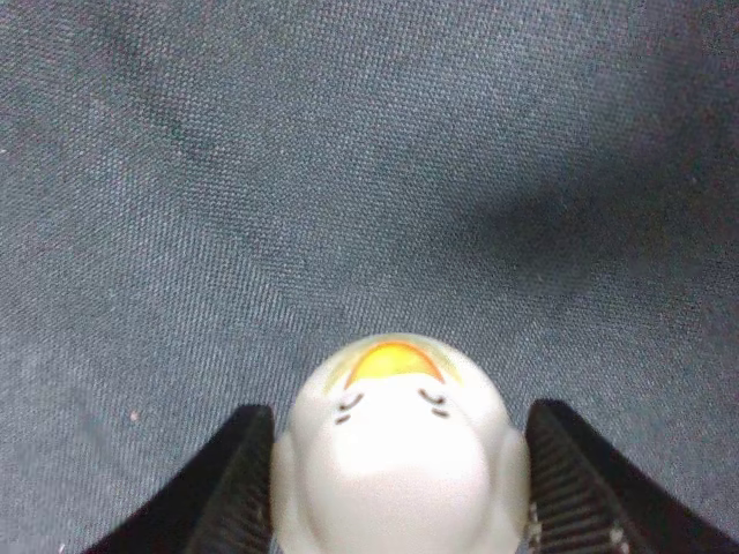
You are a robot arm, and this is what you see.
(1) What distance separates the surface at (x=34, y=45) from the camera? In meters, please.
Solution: 0.224 m
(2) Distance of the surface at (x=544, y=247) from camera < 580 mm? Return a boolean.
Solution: true
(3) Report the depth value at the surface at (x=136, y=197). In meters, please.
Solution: 0.240 m
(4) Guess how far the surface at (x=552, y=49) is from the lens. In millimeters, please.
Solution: 231 mm
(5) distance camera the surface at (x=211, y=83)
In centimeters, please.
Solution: 23.0 cm
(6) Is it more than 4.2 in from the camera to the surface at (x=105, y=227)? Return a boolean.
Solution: true
